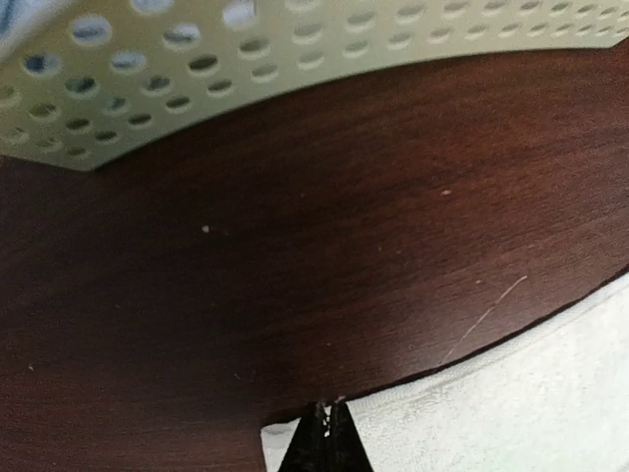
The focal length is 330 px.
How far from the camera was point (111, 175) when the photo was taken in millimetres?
117

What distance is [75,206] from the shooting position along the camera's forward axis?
117 millimetres

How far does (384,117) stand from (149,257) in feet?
0.339

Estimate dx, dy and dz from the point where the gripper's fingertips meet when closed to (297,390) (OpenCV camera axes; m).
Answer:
(-0.011, 0.001, 0.022)

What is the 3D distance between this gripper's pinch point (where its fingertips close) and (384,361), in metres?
0.032

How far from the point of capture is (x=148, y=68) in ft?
0.221

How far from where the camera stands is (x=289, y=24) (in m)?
0.070

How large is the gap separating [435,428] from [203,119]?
15.1 centimetres

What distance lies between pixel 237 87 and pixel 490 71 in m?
0.101

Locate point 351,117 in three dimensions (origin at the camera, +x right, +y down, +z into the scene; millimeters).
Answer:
(10, -47, 114)

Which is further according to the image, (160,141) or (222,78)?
(160,141)

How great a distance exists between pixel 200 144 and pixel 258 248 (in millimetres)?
46

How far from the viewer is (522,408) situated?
111 millimetres

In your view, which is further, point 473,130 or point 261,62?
point 473,130

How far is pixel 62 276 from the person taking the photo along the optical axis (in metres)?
0.118

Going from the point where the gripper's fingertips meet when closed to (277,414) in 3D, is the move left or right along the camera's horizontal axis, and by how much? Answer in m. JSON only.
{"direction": "left", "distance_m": 0.018}

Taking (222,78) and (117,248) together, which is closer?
(222,78)

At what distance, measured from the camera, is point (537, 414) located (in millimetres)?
111

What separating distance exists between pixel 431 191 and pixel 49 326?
180mm

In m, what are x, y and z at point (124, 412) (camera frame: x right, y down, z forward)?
(-0.089, 0.074, 0.117)

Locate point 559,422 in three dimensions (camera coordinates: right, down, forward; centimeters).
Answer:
(10.9, 8.1, 11.0)

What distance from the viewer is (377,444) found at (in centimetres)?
11.3

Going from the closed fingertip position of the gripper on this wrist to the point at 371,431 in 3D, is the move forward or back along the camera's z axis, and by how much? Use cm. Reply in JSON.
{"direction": "forward", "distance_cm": 2.0}

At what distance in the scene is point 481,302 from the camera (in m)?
0.113

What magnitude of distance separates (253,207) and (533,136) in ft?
0.378
